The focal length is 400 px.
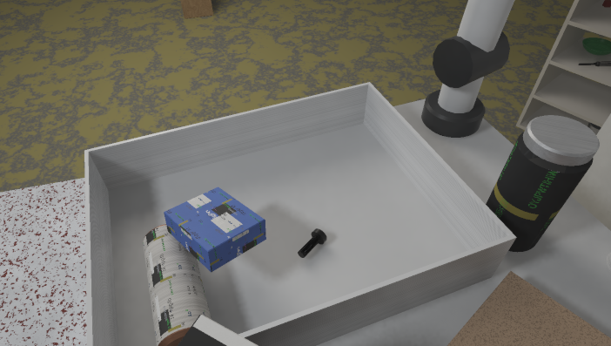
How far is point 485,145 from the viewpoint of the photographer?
0.614 metres

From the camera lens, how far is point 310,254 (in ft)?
1.552

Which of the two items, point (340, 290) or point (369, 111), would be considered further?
point (369, 111)

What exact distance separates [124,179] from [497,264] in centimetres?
47.2

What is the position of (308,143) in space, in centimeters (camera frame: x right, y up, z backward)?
(0.4, 4.5, -61.3)

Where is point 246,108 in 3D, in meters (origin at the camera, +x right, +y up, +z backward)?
(-0.327, 0.358, -2.229)

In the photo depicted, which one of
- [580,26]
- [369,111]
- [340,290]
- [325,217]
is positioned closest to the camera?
[340,290]

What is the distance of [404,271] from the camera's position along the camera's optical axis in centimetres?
45.8

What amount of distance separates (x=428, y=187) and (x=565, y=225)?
169 millimetres

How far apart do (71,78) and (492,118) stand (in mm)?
2472

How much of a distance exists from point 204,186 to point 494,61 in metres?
0.428

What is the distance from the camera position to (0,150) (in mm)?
1987

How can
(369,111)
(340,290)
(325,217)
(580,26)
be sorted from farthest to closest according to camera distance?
(580,26) → (369,111) → (325,217) → (340,290)

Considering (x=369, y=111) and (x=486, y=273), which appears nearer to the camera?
(x=486, y=273)

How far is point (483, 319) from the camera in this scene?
386 mm

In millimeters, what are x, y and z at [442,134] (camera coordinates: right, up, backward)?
(208, 58, -623)

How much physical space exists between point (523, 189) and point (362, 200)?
0.187 meters

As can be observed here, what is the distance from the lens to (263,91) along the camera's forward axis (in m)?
2.343

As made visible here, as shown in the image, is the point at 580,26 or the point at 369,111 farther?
the point at 580,26

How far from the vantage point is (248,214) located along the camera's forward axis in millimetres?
414

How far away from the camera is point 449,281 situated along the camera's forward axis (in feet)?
1.365

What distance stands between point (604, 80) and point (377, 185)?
5.503 feet

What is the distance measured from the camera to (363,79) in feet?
7.964
